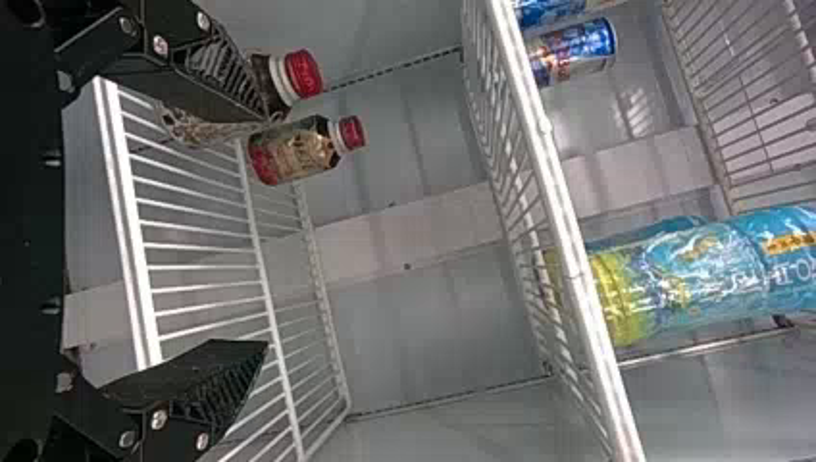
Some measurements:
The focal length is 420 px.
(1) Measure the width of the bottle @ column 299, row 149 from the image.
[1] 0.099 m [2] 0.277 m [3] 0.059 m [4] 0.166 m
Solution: [3] 0.059 m
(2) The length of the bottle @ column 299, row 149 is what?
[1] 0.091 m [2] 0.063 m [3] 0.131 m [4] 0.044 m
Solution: [3] 0.131 m
